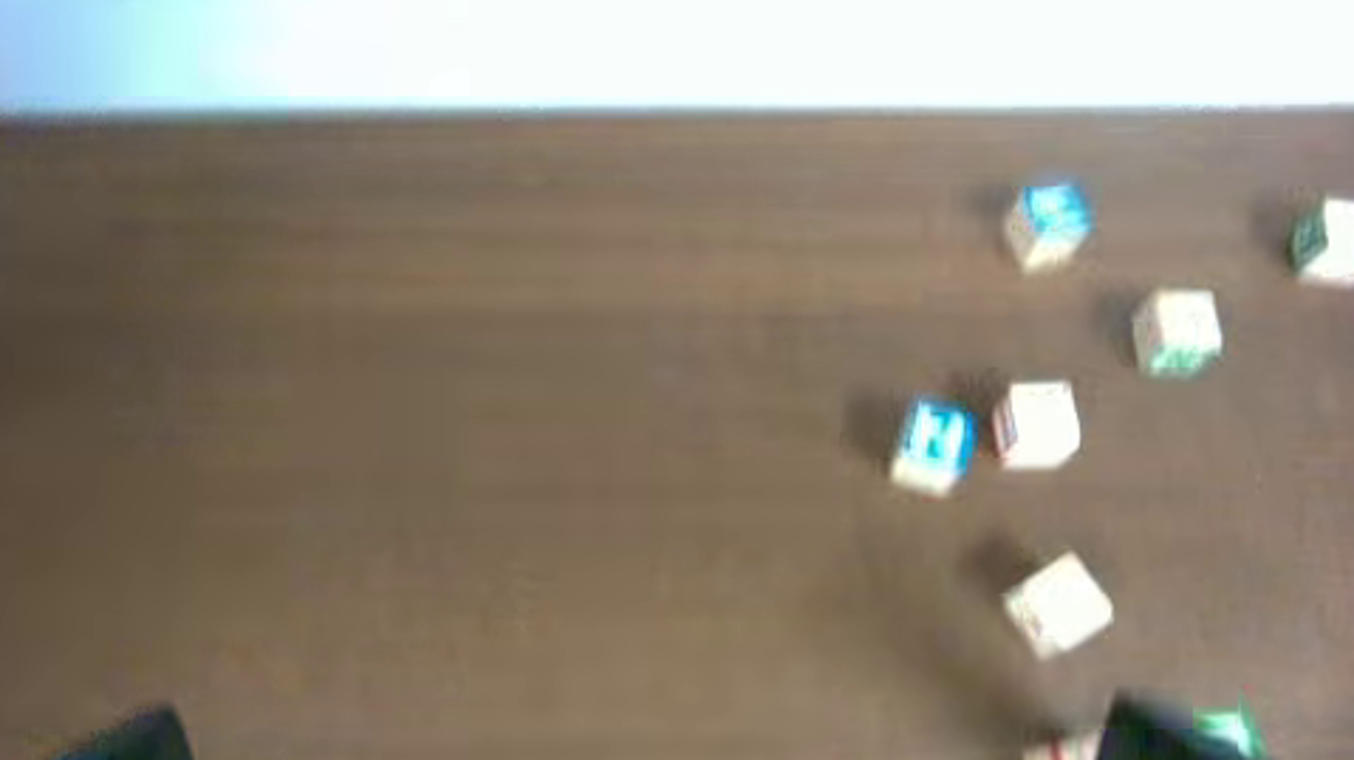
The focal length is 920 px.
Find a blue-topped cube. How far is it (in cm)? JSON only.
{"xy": [937, 447], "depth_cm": 44.8}
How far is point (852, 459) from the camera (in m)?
0.479
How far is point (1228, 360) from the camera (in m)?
0.502
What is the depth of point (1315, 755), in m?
0.417
